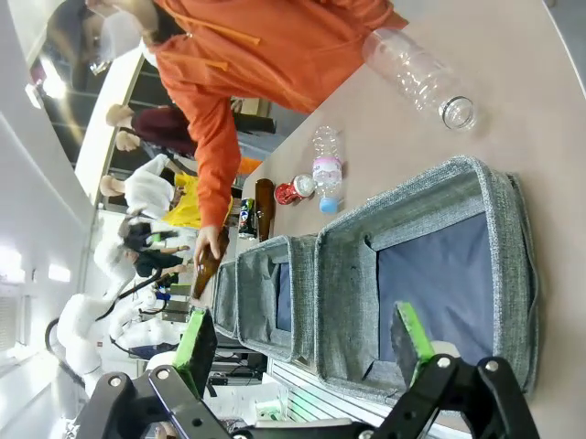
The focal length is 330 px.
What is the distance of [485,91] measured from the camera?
32.2 cm

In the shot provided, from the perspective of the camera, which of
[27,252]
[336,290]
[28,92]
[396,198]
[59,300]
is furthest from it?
[59,300]

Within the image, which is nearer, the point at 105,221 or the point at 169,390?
the point at 169,390

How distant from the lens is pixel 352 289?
0.485 meters

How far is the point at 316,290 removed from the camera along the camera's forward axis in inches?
18.02

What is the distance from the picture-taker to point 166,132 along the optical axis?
6.388ft

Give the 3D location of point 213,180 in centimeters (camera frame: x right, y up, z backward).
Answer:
(-19.0, 10.8, -76.5)

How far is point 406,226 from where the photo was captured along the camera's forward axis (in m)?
0.418

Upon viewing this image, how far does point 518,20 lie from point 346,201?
41.4cm

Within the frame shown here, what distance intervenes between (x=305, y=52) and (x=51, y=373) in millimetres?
4489

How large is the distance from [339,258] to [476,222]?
0.220 m

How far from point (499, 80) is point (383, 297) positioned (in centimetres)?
32.2

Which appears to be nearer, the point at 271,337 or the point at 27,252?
the point at 271,337

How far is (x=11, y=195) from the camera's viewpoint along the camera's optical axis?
2.122 meters

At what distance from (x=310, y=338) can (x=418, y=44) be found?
510mm

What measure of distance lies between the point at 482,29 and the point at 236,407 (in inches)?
44.38

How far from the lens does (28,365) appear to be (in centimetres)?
241.5

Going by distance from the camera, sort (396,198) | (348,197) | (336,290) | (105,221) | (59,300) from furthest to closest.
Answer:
(105,221), (59,300), (348,197), (336,290), (396,198)

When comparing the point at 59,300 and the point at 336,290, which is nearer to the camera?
the point at 336,290

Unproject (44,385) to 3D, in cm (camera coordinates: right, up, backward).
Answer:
(-293.0, -187.6, -275.4)

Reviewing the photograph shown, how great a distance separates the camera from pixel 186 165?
2.678 metres

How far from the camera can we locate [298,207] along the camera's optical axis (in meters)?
0.783

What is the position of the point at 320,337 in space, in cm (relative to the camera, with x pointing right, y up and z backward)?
(3.6, -15.4, -44.1)
